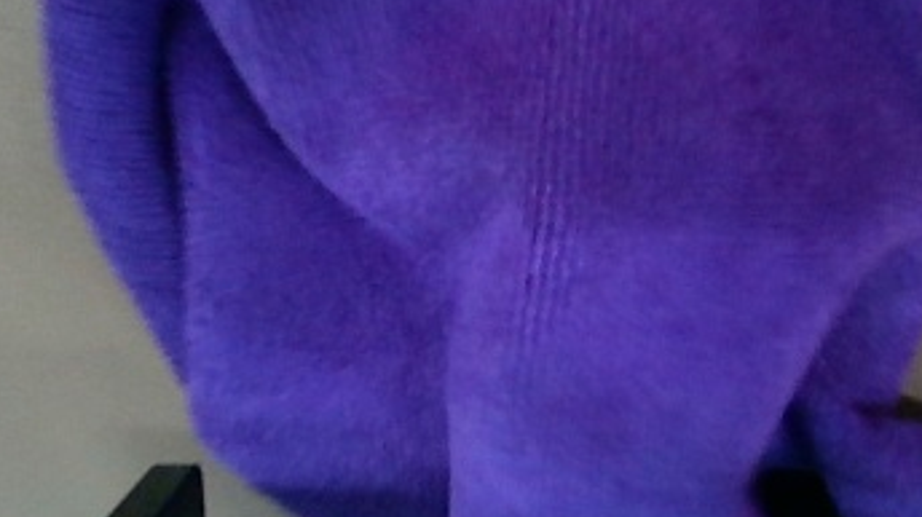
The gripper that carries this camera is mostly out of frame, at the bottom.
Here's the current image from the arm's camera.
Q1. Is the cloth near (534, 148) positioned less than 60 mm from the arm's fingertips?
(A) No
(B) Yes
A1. A

